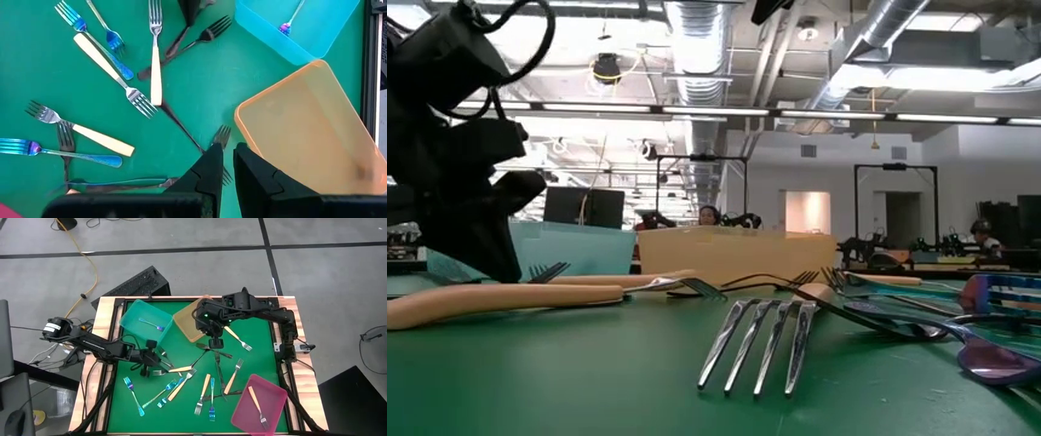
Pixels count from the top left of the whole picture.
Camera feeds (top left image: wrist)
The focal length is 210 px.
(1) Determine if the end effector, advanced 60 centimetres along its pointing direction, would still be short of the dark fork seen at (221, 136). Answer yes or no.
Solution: no
